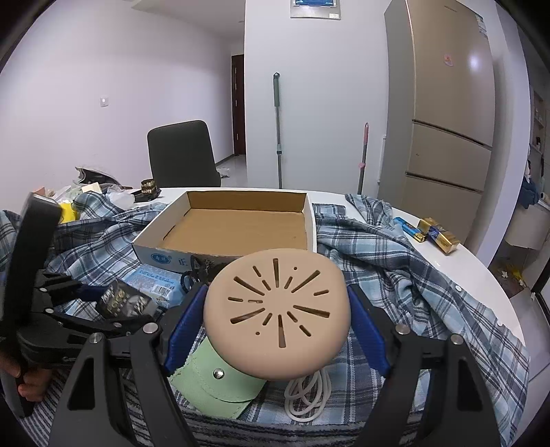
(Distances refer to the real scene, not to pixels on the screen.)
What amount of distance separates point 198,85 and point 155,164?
2.34m

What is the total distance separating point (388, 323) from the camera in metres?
0.08

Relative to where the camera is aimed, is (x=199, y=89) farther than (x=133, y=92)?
Yes

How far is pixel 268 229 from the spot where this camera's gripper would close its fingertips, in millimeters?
220

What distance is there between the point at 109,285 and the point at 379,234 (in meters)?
0.35

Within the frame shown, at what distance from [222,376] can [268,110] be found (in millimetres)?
1432

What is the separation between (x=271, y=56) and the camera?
1039 millimetres

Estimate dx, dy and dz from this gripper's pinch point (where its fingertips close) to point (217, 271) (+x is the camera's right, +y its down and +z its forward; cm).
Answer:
(-6.5, 1.1, 9.9)

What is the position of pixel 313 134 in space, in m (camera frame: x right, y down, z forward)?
(0.257, -0.623, 1.266)

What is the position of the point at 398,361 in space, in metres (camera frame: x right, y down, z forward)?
(0.044, 0.047, 0.055)

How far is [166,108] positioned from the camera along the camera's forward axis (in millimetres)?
2002

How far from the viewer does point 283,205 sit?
1.280ft

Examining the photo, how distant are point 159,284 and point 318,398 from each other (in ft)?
0.63

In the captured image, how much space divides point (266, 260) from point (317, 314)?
0.04 m

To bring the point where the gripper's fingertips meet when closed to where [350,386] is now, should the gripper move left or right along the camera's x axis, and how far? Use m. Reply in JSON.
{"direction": "right", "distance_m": 0.063}

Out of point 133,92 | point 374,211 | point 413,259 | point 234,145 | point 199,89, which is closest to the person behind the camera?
point 413,259

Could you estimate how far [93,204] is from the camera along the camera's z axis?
323mm

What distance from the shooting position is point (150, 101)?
170.7cm

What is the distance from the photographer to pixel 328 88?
1.08 meters

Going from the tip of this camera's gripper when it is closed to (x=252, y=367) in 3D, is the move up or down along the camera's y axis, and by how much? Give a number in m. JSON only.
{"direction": "down", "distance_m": 0.023}

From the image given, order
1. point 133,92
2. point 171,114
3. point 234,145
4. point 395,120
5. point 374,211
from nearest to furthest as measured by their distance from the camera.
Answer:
point 374,211, point 395,120, point 133,92, point 171,114, point 234,145

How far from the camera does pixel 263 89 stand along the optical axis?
1174 mm

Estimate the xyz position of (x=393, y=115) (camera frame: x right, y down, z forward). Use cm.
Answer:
(68.3, -65.5, 93.6)

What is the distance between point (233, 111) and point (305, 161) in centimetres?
309.2

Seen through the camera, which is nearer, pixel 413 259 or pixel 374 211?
pixel 413 259

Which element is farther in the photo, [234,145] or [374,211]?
[234,145]

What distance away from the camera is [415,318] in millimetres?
180
